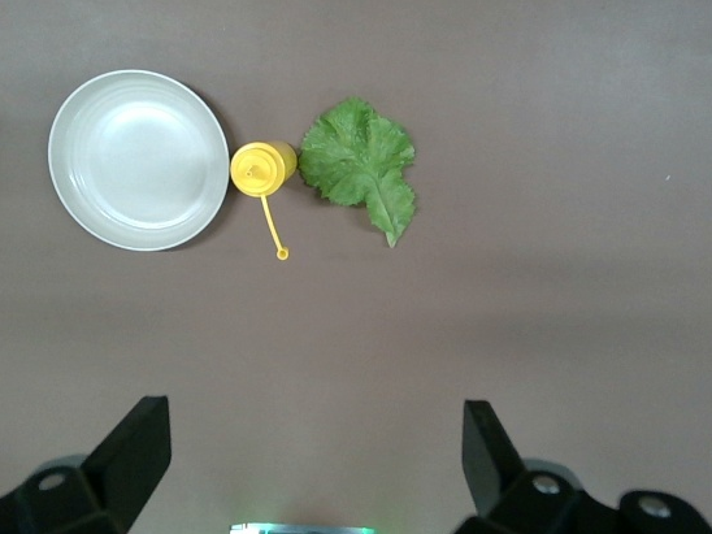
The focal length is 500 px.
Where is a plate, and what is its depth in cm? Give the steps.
Position in the image: (138, 157)
Opposite edges: (138, 70), (138, 250)
Span in pixels = 250 − 70 = 180 px
Real span ≈ 19.8 cm
Distance from the camera = focal length × real span ÷ span in pixels = 500 × 19.8 ÷ 180 = 55.0 cm
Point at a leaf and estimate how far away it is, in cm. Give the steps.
Position in the image: (357, 151)
Opposite edges: (313, 126), (414, 199)
Span in pixels = √((414 − 313)² + (199 − 126)²) = 125 px
Real span ≈ 14.1 cm
Distance from the camera = focal length × real span ÷ span in pixels = 500 × 14.1 ÷ 125 = 56.4 cm
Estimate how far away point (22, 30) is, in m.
0.545
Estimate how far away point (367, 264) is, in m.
0.603
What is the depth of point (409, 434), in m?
0.650
